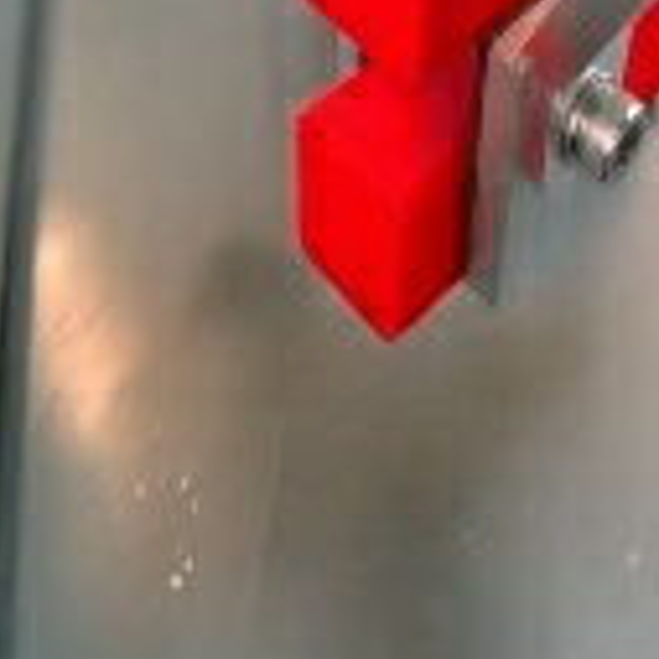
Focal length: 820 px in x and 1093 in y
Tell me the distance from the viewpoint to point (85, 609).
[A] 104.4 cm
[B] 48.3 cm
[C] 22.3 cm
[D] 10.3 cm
[C]
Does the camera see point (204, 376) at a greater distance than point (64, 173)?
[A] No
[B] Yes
[A]
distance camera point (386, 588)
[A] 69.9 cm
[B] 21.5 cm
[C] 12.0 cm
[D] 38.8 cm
[B]
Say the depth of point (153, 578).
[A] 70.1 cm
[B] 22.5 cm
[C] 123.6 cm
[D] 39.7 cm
[B]
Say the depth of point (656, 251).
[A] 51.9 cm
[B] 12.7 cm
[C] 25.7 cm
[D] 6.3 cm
[C]
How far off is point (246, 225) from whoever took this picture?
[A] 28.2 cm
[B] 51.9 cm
[A]
